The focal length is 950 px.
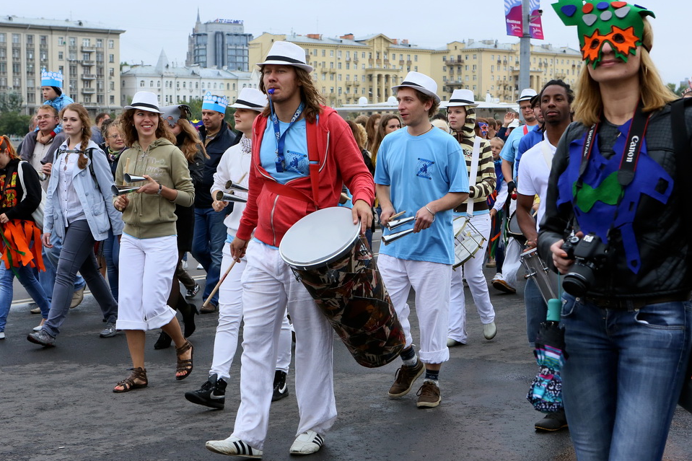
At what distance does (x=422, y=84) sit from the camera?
6280 mm

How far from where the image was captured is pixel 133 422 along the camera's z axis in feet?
19.1

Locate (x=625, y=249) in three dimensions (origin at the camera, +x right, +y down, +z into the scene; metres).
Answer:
(0.86, 0.06, 2.94)

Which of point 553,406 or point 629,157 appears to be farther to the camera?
point 553,406

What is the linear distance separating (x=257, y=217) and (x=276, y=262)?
0.42 m

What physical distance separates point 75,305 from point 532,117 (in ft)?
18.0

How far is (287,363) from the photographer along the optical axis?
6466 mm

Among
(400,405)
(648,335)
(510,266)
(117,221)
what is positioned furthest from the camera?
(510,266)

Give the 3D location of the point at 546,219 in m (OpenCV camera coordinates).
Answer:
(0.71, -0.04, 3.37)

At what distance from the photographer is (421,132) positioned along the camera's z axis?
249 inches

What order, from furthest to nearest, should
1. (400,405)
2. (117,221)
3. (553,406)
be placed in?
(117,221) > (400,405) > (553,406)

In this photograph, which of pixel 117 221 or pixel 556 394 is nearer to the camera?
pixel 556 394

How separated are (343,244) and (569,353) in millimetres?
1582

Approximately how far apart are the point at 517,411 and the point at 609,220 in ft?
10.4

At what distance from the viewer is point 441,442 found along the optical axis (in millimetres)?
5317

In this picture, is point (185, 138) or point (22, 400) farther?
point (185, 138)

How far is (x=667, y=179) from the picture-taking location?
293 cm

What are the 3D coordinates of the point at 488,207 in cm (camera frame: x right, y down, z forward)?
(136, -22, 907)

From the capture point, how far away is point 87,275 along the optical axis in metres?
8.45

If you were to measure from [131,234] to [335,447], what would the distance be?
2495 millimetres

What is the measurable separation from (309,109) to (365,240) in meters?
0.82

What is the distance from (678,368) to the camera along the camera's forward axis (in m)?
2.97

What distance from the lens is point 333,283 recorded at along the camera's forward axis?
4.60m
